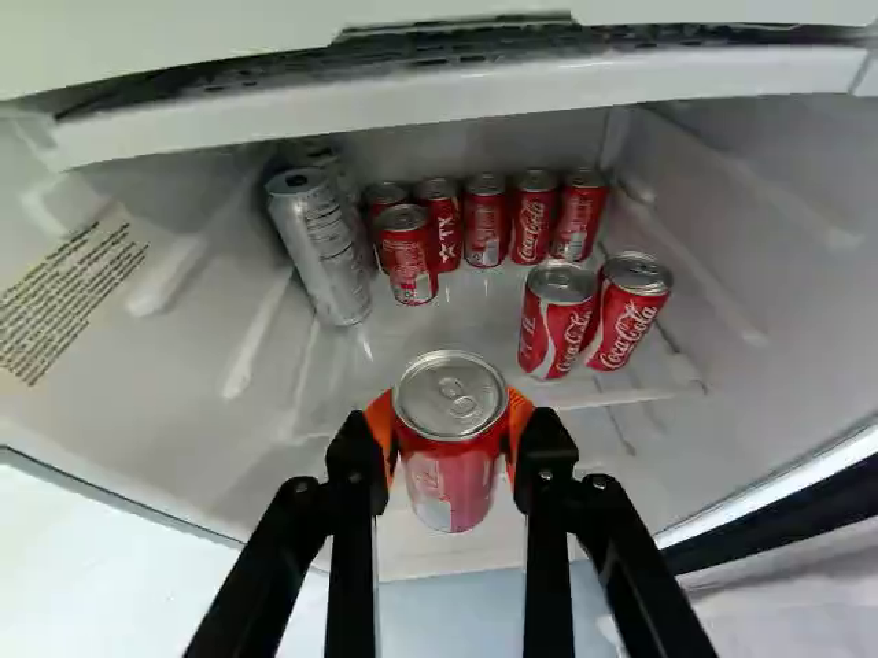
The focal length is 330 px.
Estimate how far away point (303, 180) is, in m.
0.288
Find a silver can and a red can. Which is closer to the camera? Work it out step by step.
Silver can: at (316, 229), depth ≈ 29.2 cm
Red can: at (635, 281), depth ≈ 25.0 cm
Depths: 25.0 < 29.2
Closer: red can
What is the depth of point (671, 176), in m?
0.313
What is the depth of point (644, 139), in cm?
34.5
